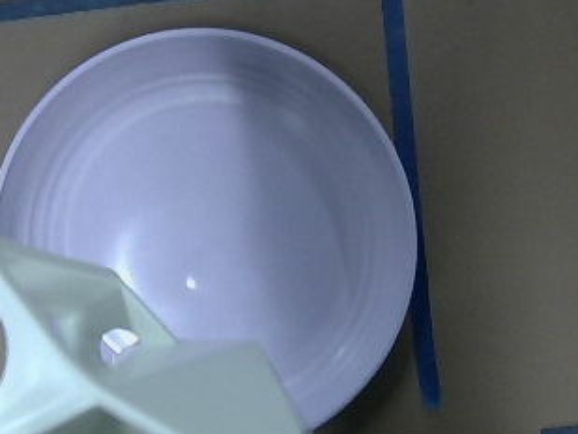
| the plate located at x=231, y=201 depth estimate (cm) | 42.2 |
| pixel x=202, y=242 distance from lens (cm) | 42.2 |
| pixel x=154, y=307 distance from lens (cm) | 42.3 |
